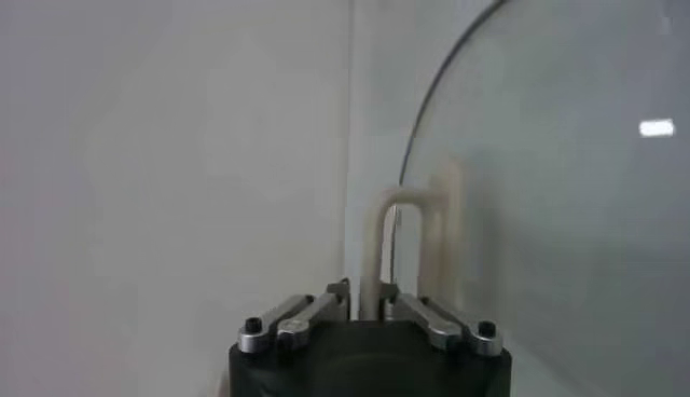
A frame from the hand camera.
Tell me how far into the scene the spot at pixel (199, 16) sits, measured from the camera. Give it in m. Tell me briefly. Depth: 0.515 m.
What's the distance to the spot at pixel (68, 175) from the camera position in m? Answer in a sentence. It's roughly 0.507 m from the lens.
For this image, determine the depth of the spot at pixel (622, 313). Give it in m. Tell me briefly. About 0.133 m from the camera.
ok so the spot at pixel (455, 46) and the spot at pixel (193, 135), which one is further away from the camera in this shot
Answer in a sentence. The spot at pixel (193, 135) is more distant.
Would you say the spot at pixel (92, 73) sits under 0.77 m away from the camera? yes
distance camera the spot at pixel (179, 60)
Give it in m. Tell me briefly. 0.517 m.
